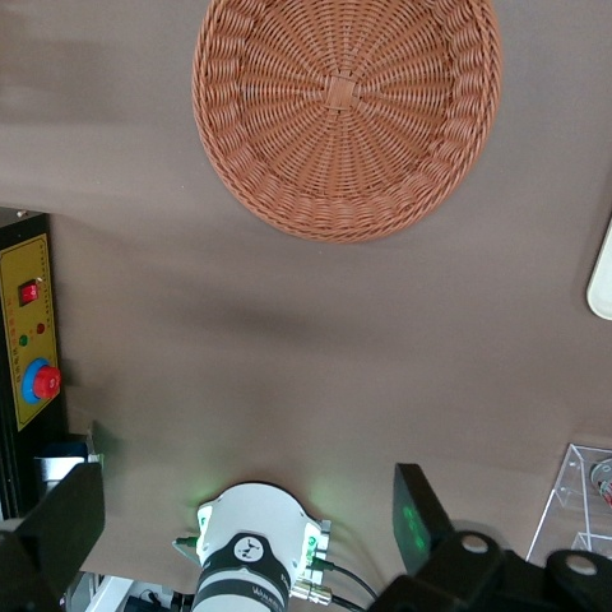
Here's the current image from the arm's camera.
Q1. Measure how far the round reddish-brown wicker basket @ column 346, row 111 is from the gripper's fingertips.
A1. Estimated at 17.7in.

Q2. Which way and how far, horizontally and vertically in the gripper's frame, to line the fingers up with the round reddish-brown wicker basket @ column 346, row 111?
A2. The gripper should go 2.9in right and 7.9in up.

